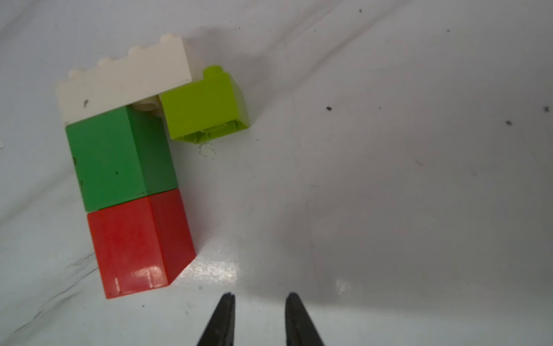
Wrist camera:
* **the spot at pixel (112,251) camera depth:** 11 centimetres.
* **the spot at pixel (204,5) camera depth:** 13 centimetres.
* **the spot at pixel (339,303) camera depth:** 13 centimetres.
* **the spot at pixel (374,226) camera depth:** 13 centimetres.
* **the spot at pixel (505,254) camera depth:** 13 centimetres.
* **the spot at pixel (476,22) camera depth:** 12 centimetres.
